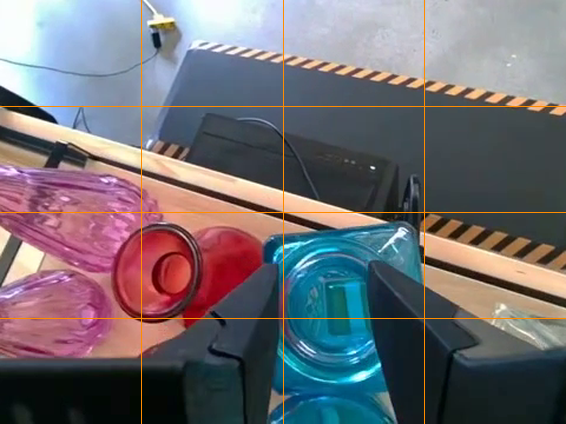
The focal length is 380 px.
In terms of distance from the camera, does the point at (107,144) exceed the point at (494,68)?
No.
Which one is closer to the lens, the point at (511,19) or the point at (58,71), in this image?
point at (511,19)
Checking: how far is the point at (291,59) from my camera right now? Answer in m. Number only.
1.46
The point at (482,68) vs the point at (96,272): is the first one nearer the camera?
No.
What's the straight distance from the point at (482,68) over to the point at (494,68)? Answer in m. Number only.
0.04
